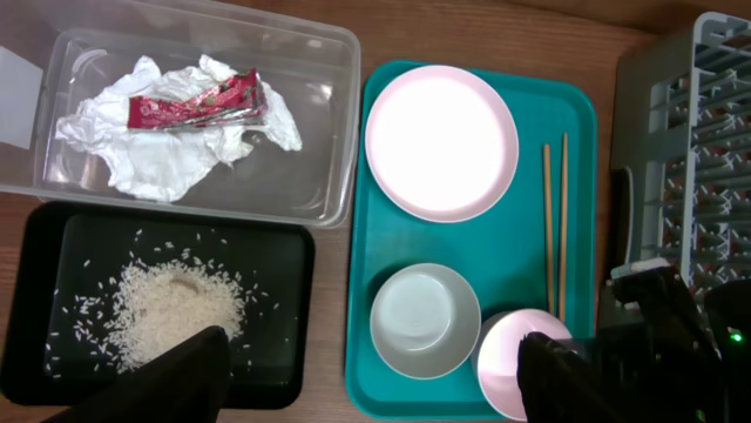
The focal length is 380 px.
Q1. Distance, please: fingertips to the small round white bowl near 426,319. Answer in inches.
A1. approximately 14.4in

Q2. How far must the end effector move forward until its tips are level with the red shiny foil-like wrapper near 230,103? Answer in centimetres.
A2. approximately 32.4cm

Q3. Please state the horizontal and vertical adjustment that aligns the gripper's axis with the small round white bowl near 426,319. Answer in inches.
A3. right: 2.2in, down: 9.3in

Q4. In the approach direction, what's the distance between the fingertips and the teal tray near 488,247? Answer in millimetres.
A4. approximately 332mm

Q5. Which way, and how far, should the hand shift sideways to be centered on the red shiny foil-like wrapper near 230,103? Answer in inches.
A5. left: 5.9in

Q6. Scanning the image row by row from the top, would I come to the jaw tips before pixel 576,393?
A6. yes

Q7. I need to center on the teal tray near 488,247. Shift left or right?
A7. right

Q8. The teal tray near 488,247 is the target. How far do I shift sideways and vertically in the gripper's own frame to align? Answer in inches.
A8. right: 5.4in, down: 6.8in

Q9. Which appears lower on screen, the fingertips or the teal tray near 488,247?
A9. the fingertips

